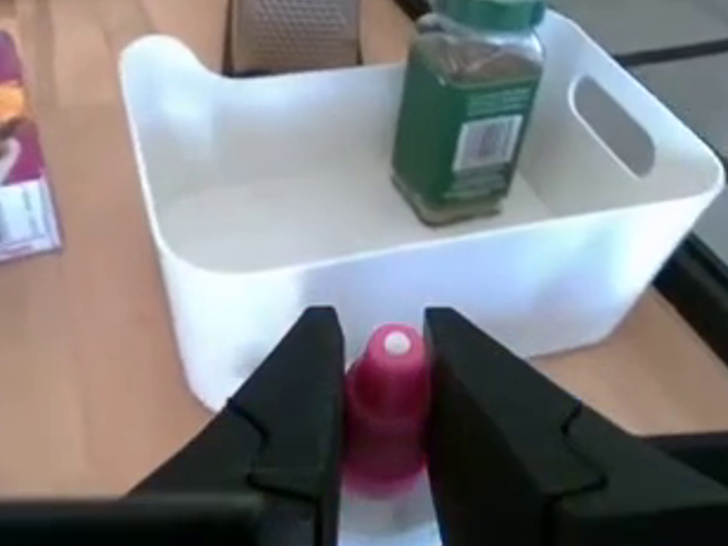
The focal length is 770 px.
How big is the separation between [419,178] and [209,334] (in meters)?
0.14

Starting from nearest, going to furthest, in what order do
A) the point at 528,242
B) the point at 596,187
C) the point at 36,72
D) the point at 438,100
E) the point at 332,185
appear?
1. the point at 528,242
2. the point at 438,100
3. the point at 596,187
4. the point at 332,185
5. the point at 36,72

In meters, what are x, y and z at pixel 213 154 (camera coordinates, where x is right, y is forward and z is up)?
(-0.067, 0.337, 0.053)

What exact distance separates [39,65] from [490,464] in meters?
0.41

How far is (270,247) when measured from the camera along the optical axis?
12.95 inches

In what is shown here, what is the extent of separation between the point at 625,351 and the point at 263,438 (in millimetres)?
269

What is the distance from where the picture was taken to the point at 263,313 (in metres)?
0.23

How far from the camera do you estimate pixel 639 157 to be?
0.31 metres

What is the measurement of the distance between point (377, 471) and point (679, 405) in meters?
0.23

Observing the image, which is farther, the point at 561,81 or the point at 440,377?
the point at 561,81

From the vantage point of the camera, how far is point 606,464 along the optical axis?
0.218ft

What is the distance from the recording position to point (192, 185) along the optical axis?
0.34 metres

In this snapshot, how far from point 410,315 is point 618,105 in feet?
0.45

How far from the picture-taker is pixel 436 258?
23.2 cm

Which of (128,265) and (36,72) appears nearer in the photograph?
(128,265)

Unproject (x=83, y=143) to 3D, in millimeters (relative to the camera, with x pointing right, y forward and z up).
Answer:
(-139, 370, 65)

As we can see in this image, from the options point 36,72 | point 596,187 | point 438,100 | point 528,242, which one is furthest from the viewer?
point 36,72

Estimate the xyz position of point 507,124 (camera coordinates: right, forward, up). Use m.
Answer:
(0.058, 0.315, 0.061)

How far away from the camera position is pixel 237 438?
69 mm

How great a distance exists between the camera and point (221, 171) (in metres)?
0.34

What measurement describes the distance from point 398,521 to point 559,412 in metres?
0.04

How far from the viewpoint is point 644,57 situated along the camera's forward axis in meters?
2.24

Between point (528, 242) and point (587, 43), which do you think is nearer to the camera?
point (528, 242)
